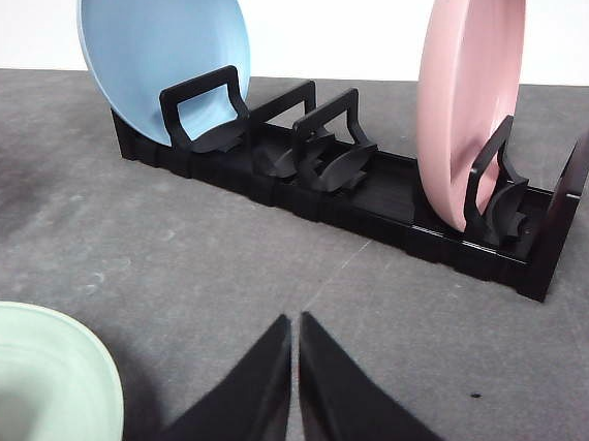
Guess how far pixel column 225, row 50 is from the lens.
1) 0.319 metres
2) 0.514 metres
2
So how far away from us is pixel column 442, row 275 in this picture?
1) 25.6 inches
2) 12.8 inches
2
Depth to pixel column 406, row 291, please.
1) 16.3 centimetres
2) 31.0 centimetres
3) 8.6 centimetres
2
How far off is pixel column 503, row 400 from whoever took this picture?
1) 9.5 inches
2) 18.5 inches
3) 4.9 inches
1
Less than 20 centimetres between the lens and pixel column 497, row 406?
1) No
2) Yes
1
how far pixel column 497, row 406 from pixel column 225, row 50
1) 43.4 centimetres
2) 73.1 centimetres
1
